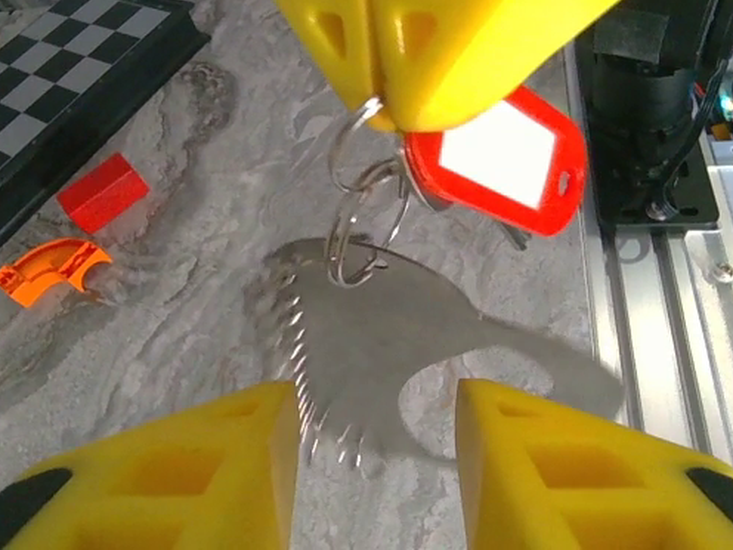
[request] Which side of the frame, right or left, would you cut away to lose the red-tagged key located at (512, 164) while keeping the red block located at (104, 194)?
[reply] Right.
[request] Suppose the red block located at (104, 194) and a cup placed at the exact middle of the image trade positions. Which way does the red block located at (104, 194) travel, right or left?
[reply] Right.
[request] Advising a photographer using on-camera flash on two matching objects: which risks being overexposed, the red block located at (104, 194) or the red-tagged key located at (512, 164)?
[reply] The red-tagged key.
